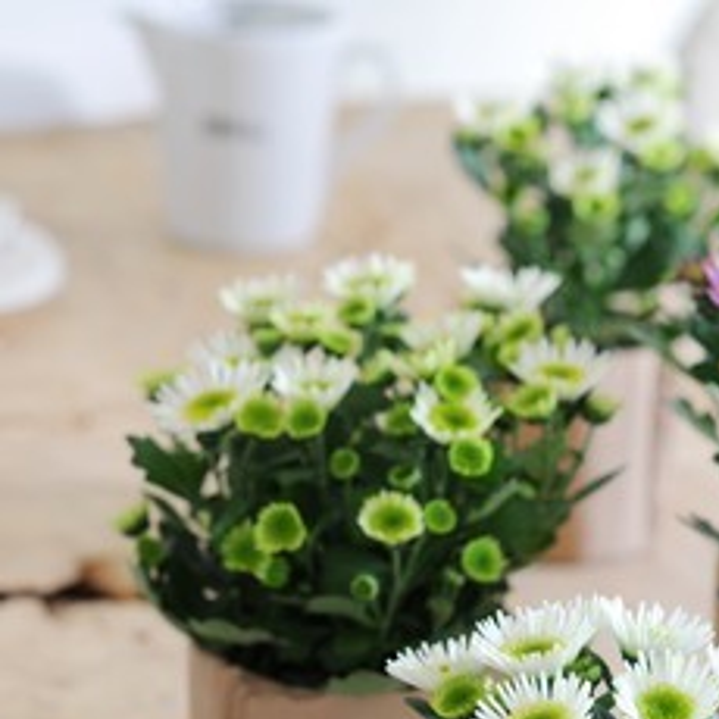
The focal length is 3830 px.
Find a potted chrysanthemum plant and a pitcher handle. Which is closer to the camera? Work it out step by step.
Potted chrysanthemum plant: pixel (342, 564), depth ~ 129.7 cm
Pitcher handle: pixel (376, 104), depth ~ 221.2 cm
Comparison: 129.7 < 221.2
Closer to the camera: potted chrysanthemum plant
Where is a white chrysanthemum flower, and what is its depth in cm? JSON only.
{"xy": [536, 714], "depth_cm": 109.8}
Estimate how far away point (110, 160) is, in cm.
227.6
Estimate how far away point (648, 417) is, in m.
1.66
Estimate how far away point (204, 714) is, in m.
1.35
